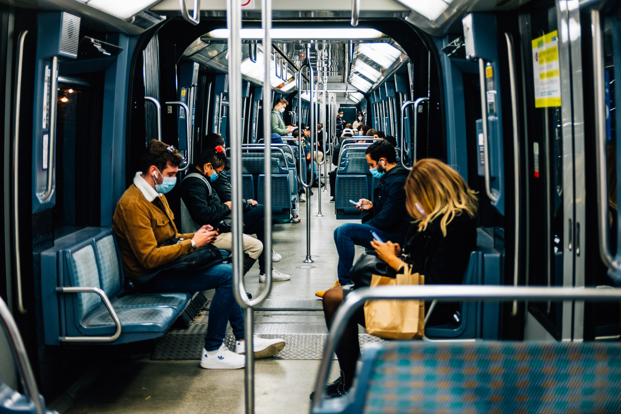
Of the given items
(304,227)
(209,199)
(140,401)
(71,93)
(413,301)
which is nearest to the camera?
(413,301)

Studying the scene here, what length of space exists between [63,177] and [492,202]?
2.78 metres

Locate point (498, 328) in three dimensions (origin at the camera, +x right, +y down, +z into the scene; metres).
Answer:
(1.10, 0.72, 3.30)

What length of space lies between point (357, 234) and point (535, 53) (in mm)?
2305

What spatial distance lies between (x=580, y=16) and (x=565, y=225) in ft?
2.74

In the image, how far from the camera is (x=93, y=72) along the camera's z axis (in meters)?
3.94

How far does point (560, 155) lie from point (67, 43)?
8.41 ft

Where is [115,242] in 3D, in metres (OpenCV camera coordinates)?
(-1.31, 0.24, 3.79)

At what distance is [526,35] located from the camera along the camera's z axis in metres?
2.99

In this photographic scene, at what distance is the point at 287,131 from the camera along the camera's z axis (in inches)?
521

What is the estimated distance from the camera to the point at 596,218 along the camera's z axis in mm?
2252

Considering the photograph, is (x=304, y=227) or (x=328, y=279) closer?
(x=328, y=279)

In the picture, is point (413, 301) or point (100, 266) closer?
point (413, 301)

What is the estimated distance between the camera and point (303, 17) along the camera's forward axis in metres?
4.25

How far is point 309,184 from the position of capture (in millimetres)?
6484

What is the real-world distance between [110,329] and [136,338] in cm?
15

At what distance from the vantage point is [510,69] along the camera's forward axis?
9.87ft

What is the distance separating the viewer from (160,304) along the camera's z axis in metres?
3.47

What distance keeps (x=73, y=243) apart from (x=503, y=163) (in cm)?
256

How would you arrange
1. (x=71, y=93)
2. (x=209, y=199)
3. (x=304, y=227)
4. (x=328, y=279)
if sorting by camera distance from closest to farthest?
(x=71, y=93), (x=209, y=199), (x=328, y=279), (x=304, y=227)

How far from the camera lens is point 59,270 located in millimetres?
3107

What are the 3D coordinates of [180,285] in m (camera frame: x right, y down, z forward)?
(-0.85, 0.51, 3.68)
